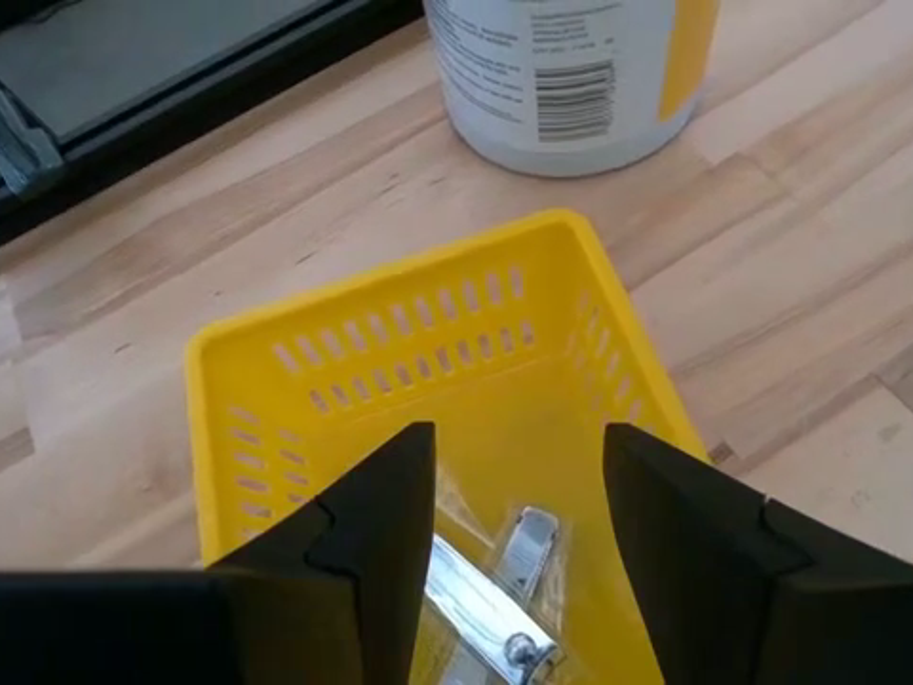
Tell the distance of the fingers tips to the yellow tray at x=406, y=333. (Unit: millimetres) Roughly 81 mm.
